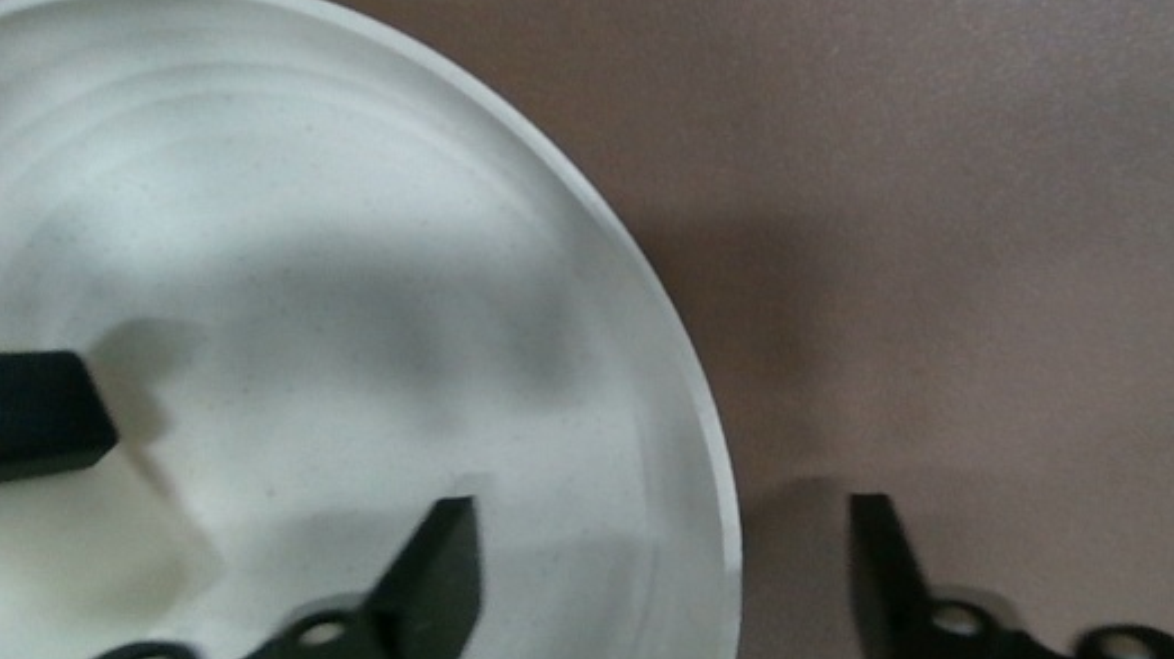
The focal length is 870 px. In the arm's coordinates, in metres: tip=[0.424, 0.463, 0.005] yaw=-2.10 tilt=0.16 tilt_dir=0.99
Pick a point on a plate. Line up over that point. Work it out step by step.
Plate: pixel (347, 300)
Spot straight below the gripper: (663, 529)
Error right in the image ≈ -0.060 m
Error up in the image ≈ 0.044 m
Image right, in the arm's axes = (cos(yaw), sin(yaw)) = (cos(-2.10), sin(-2.10)) = (-0.505, -0.863)
Image up, in the arm's axes = (-sin(yaw), cos(yaw)) = (0.863, -0.505)
Move = error right × image right + error up × image up = -0.060 × (-0.505, -0.863) + 0.044 × (0.863, -0.505) = (0.068, 0.030) m
Target = tip + move = (0.424, 0.463) + (0.068, 0.030) = (0.492, 0.493) m
Distance to move = √(0.068² + 0.030²) = 0.074 m
Lined up before moving (within 0.02 m)? 0.074 ≥ 0.02, so no
